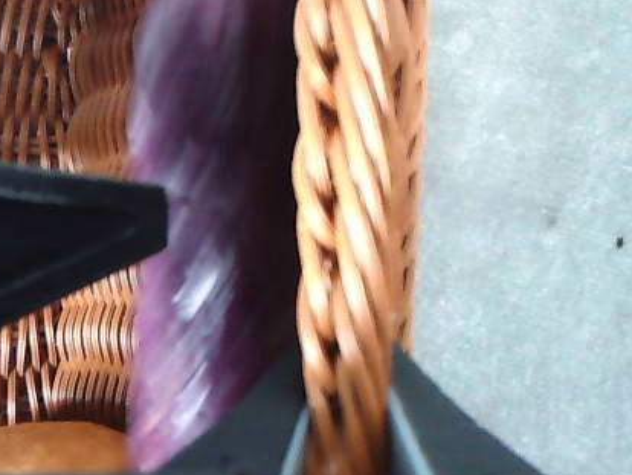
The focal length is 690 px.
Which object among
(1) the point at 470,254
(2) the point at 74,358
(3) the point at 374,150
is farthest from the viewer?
(1) the point at 470,254

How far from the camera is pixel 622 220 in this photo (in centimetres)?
23.4

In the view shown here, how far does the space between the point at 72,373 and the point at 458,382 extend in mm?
134

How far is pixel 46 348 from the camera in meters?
0.240

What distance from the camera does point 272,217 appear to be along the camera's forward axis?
0.169 m

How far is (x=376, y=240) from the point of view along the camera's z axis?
3.80 inches

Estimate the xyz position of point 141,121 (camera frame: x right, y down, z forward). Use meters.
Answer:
(-0.046, -0.031, 0.185)

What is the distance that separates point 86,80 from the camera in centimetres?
25.4

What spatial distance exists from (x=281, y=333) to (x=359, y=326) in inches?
2.76

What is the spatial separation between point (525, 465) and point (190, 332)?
0.324 ft

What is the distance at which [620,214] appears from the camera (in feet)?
0.770

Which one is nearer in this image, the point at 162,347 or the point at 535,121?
the point at 162,347

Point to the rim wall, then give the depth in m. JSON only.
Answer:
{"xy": [354, 200], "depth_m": 0.097}

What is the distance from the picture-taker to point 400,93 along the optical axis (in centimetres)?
10.5

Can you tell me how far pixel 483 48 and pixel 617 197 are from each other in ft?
0.260

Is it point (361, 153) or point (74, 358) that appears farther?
point (74, 358)

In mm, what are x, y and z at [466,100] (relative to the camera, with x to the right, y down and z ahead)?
(59, -54, 267)

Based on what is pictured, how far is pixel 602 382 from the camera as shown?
0.230 metres
